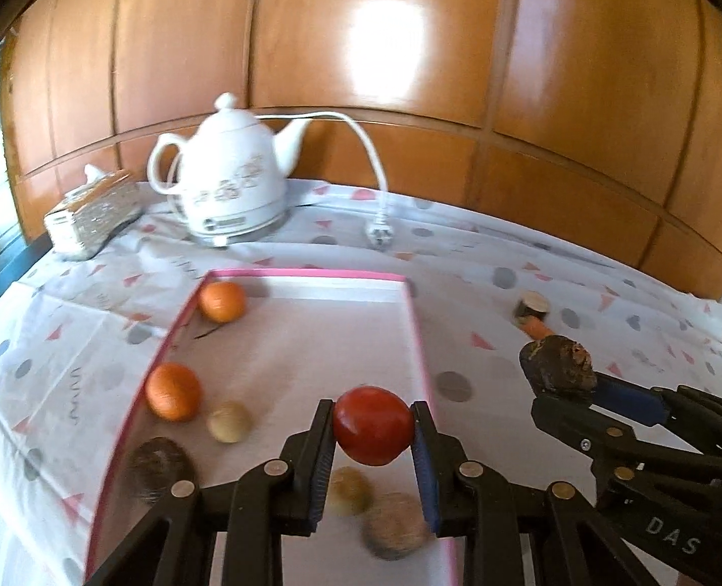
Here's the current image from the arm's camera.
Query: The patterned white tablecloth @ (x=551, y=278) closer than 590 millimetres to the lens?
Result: yep
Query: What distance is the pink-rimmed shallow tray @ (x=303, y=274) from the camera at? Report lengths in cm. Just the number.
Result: 28.1
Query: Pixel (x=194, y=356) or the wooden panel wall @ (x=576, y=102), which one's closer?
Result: pixel (x=194, y=356)
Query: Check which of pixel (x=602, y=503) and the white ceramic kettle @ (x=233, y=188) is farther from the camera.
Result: white ceramic kettle @ (x=233, y=188)
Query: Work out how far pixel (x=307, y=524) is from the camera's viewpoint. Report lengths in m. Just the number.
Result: 0.058
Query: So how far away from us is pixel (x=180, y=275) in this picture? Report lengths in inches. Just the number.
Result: 12.2
